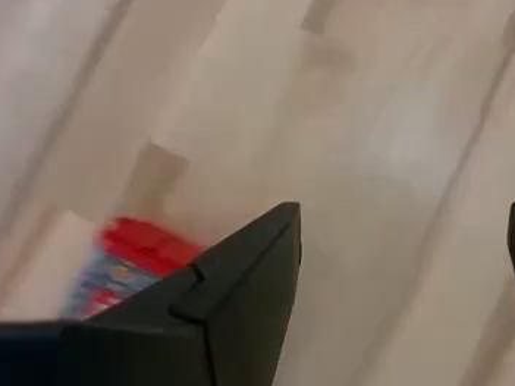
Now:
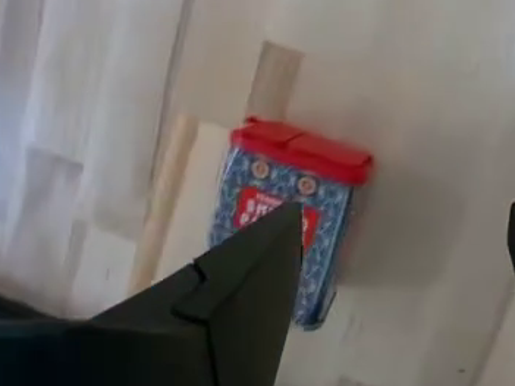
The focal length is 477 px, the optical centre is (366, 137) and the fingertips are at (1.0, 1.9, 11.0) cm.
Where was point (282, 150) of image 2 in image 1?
[148, 258]
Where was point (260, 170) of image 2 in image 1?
[119, 275]
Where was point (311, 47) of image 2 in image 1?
[196, 153]
